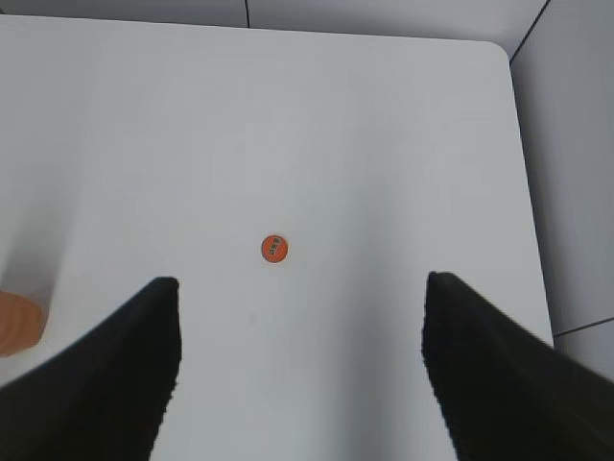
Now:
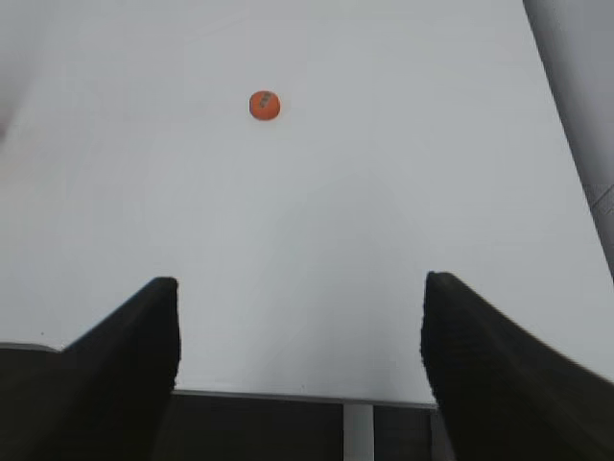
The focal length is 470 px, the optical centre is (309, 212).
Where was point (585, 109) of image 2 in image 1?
[560, 253]
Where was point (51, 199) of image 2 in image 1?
hidden
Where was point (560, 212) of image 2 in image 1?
hidden
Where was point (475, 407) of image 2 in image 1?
on the gripper
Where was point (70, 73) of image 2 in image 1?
[104, 228]
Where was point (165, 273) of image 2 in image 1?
[196, 432]
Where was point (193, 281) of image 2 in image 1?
[219, 440]
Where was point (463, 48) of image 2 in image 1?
[453, 181]
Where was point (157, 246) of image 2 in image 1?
[189, 407]
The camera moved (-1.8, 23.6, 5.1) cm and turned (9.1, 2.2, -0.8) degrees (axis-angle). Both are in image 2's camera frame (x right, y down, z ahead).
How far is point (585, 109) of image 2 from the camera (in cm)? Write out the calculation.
Match in image 1: (560, 253)
Lens distortion: small
Corrected for the turn = (560, 253) rotated by (-9.1, -2.2, 0.8) degrees = (543, 332)
Shift in y = 332 - 109 = 223 px
Pixels from centre = 332 - 212 = 120 px
Depth = (focal length × move down - pixels from centre × move ahead) / shift = (470 × 23.6 - 120 × 5.1) / 223 = (11092 - 612) / 223 = 10480 / 223 = 47.0 cm
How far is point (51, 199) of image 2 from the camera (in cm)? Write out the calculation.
Match in image 1: hidden, so can't triangulate
Depth by eye ≈ 39.6 cm
